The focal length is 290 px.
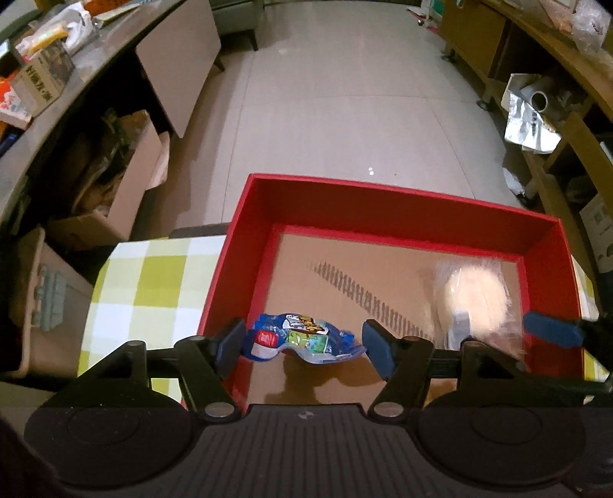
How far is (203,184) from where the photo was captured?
662 millimetres

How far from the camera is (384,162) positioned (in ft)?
2.133

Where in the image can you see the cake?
[475,295]

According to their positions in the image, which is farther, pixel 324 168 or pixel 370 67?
pixel 370 67

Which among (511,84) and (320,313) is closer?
(320,313)

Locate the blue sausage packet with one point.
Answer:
[307, 339]

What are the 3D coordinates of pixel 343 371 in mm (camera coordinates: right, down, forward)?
(31, 88, 214)

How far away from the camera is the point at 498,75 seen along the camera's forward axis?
60.2cm

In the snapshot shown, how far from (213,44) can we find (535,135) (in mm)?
1015

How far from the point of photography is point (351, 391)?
0.206 metres

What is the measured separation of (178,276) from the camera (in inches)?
10.35

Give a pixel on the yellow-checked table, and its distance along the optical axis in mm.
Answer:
(153, 280), 263 mm

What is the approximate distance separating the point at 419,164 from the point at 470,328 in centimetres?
56.6

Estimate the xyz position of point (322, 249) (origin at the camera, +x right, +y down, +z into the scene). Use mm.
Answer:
(16, -9, 262)

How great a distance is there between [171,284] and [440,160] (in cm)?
67.3

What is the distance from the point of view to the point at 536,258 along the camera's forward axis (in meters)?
0.213

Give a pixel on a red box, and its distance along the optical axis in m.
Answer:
[402, 207], 0.219 m

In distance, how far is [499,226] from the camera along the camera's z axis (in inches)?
8.20

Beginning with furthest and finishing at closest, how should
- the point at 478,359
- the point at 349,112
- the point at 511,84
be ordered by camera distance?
the point at 349,112 > the point at 511,84 > the point at 478,359

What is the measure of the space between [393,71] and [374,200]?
93.0 centimetres

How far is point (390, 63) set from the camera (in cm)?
87.1
